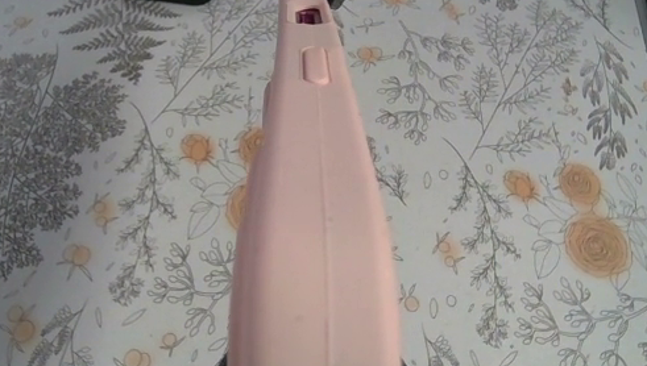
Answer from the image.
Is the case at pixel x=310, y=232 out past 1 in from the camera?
yes
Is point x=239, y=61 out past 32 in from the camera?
no
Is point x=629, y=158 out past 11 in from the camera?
yes
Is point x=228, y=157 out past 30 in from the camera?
no
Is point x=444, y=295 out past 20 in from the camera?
no
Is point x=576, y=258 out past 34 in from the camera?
no
